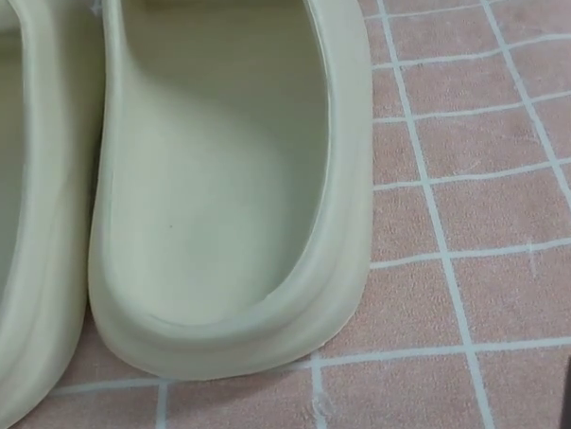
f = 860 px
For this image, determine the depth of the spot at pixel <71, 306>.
Estimated at 284 mm.
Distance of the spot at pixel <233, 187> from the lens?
The spot at pixel <233, 187> sits about 313 mm away.
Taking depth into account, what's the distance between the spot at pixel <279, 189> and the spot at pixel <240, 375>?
That's roughly 72 mm.
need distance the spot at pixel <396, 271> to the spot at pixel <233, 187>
Best guess: 67 mm.
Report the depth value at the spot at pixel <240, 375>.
269 mm, roughly.
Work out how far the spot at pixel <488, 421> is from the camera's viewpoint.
I'd estimate 258 mm.
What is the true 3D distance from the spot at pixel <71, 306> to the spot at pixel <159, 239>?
The distance is about 37 mm.
